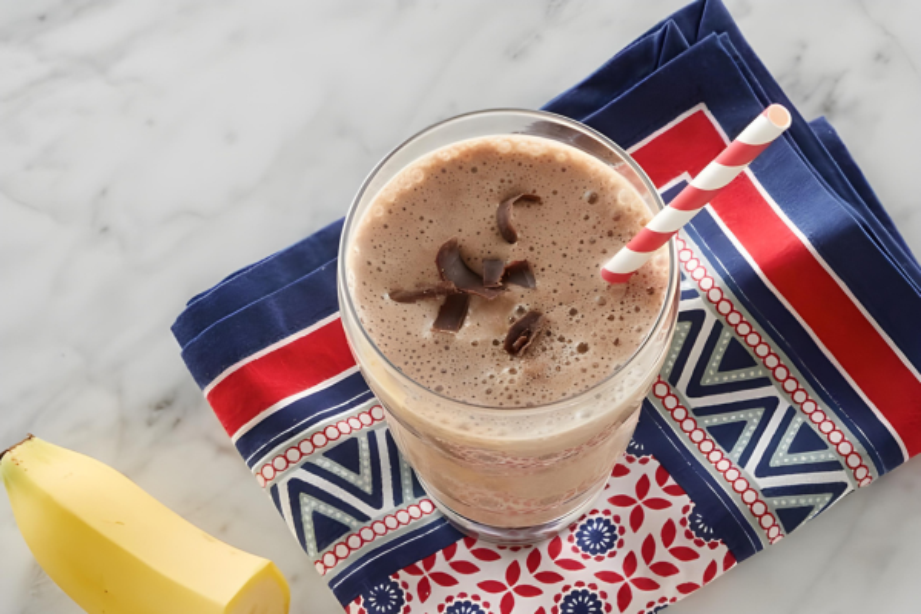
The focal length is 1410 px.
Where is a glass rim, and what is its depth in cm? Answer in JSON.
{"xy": [505, 111], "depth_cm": 37.0}
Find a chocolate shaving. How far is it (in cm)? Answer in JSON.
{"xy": [461, 272], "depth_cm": 35.8}
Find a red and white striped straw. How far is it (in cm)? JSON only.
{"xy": [697, 194], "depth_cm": 32.2}
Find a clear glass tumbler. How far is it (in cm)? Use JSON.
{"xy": [522, 441], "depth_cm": 34.1}
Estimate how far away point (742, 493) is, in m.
0.413
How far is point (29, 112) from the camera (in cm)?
48.0
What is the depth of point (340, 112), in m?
0.475
